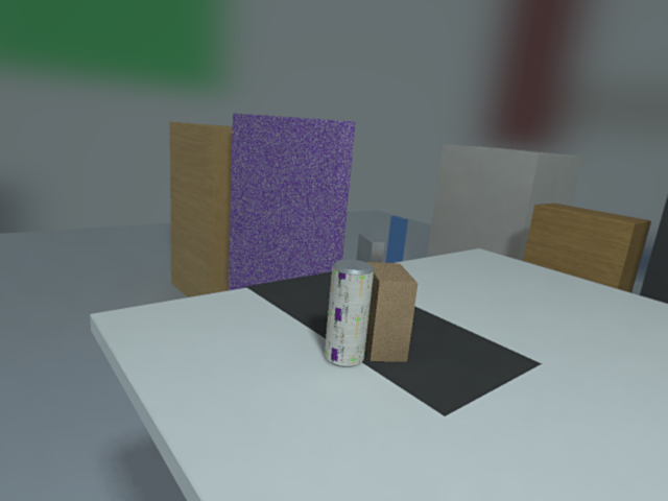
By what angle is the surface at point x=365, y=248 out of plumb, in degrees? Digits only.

0

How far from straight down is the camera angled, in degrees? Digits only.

75

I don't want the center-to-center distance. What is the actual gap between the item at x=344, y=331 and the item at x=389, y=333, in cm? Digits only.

0.8

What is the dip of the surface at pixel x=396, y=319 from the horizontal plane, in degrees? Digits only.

90

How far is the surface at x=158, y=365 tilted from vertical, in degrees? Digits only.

90

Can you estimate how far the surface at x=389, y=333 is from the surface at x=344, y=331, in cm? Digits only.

6.8

